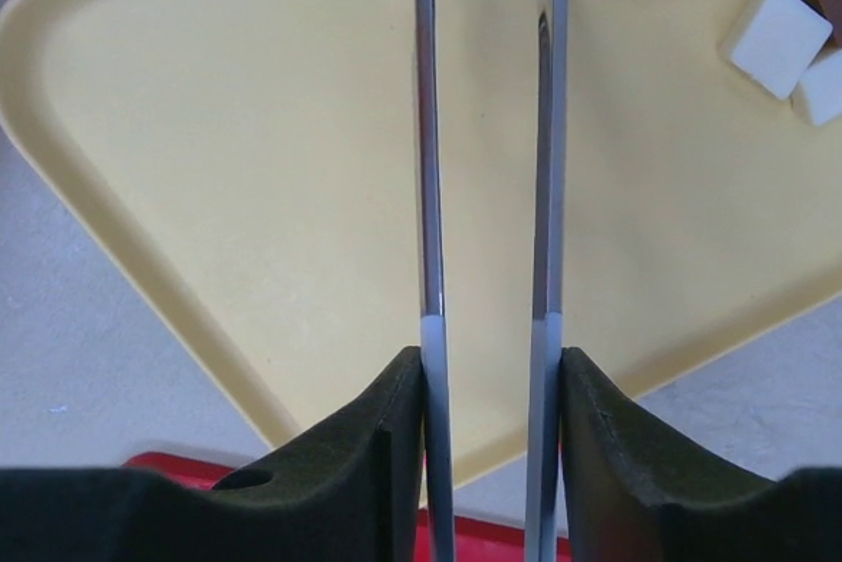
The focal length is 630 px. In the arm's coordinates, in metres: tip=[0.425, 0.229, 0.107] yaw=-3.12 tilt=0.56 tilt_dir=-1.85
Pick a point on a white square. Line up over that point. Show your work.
White square: pixel (773, 43)
Going straight down, the gripper lands at: (451, 249)
Gap right in the picture ≈ 0.105 m
Gap up in the picture ≈ 0.072 m
Picture right, in the arm's axes = (cos(yaw), sin(yaw)) = (cos(-3.12), sin(-3.12)) = (-1.000, -0.022)
Picture up, in the arm's axes = (-sin(yaw), cos(yaw)) = (0.022, -1.000)
Move = gap right × picture right + gap up × picture up = 0.105 × (-1.000, -0.022) + 0.072 × (0.022, -1.000) = (-0.103, -0.074) m
New position = tip + move = (0.425, 0.229) + (-0.103, -0.074) = (0.322, 0.155) m
Distance to move = √((-0.103)² + (-0.074)²) = 0.127 m
Already lined up (within 0.02 m)? 0.127 ≥ 0.02, so no
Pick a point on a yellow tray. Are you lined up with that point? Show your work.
Yellow tray: pixel (202, 55)
Going straight down, the gripper lands at: (451, 249)
Gap right in the picture ≈ -0.077 m
Gap up in the picture ≈ 0.068 m
Picture right, in the arm's axes = (cos(yaw), sin(yaw)) = (cos(-3.12), sin(-3.12)) = (-1.000, -0.022)
Picture up, in the arm's axes = (-sin(yaw), cos(yaw)) = (0.022, -1.000)
Move = gap right × picture right + gap up × picture up = -0.077 × (-1.000, -0.022) + 0.068 × (0.022, -1.000) = (0.078, -0.066) m
New position = tip + move = (0.425, 0.229) + (0.078, -0.066) = (0.503, 0.163) m
Distance to move = √(0.078² + (-0.066)²) = 0.102 m
Lined up (within 0.02 m)? 0.102 ≥ 0.02, so no
